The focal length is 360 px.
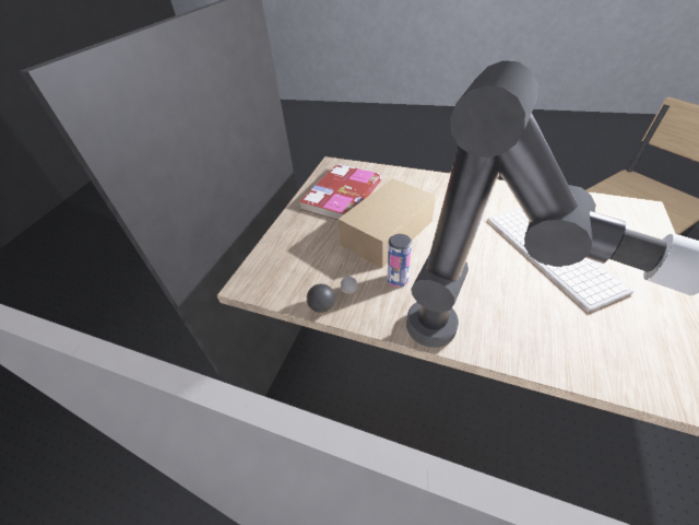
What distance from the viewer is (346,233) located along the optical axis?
3.060 ft

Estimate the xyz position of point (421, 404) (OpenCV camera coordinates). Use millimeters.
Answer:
(318, 629, 1580)

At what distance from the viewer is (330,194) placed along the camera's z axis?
1114 mm

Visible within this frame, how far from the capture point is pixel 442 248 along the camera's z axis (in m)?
0.58

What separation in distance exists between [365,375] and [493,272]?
992mm

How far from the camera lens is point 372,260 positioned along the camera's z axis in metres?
0.93

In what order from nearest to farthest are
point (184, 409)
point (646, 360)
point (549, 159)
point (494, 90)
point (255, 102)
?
point (184, 409)
point (494, 90)
point (549, 159)
point (646, 360)
point (255, 102)

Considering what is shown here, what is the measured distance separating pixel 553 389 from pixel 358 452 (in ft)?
1.98

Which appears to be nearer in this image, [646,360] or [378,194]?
[646,360]

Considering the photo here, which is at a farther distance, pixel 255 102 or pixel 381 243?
pixel 255 102

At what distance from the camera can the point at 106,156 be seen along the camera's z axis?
2.308 ft

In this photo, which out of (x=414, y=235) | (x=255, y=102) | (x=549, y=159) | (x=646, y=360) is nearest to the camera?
(x=549, y=159)

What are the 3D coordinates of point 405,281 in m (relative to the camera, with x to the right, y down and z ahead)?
(0.136, 0.046, 0.857)

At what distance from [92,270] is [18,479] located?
122.6 cm

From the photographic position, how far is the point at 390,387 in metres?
1.64

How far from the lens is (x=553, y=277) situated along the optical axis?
0.85 meters

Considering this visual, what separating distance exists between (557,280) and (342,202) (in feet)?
2.00

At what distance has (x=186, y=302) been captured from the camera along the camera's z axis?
100.8cm

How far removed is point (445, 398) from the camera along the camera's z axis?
1592 millimetres

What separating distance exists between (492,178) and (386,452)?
38.0cm

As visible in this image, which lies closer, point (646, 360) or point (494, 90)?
point (494, 90)

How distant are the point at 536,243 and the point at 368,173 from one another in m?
0.76

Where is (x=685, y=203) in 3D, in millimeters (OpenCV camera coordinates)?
(1646, -286, 1743)
